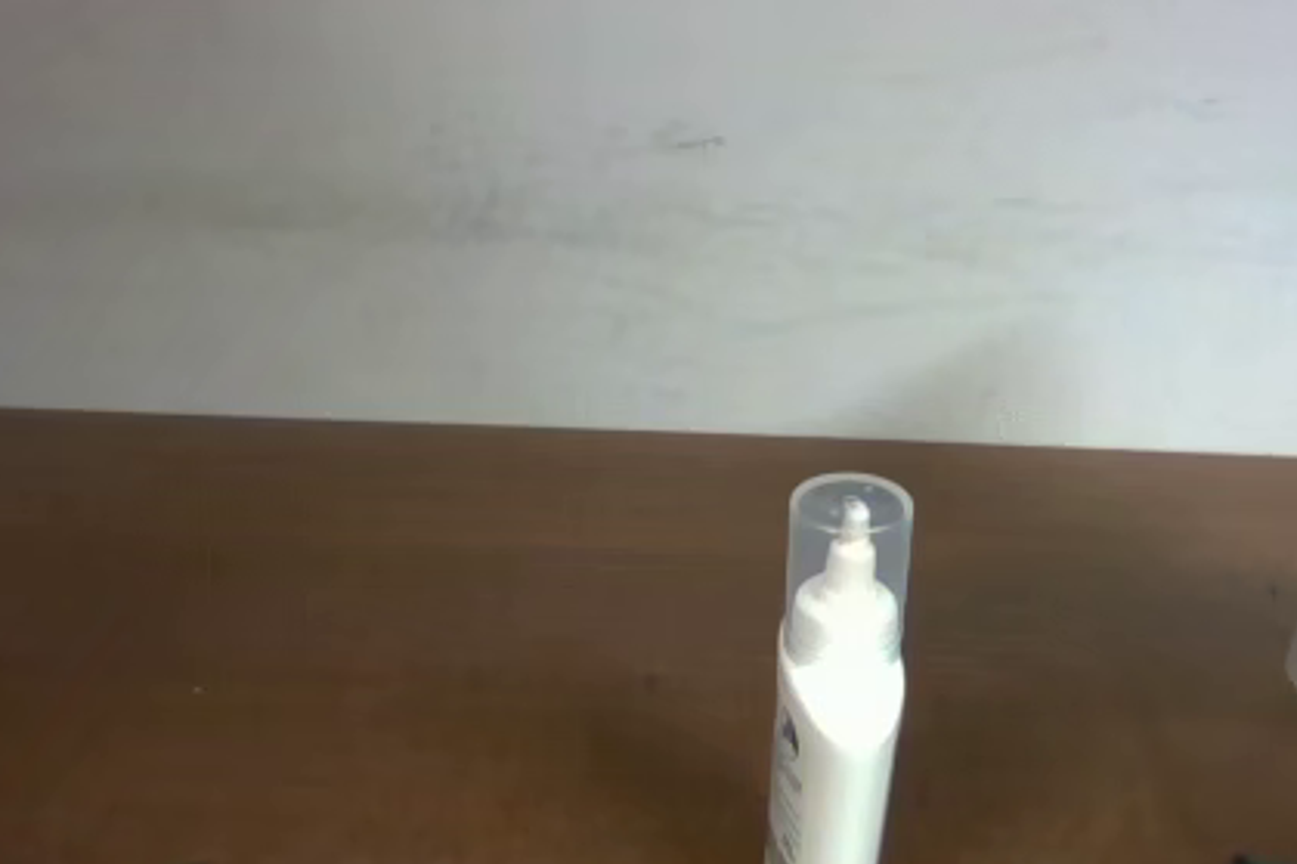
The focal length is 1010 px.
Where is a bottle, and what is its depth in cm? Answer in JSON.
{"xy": [840, 676], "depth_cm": 24.5}
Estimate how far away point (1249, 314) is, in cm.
58.0
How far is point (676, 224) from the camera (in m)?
0.562
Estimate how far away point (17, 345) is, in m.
0.607
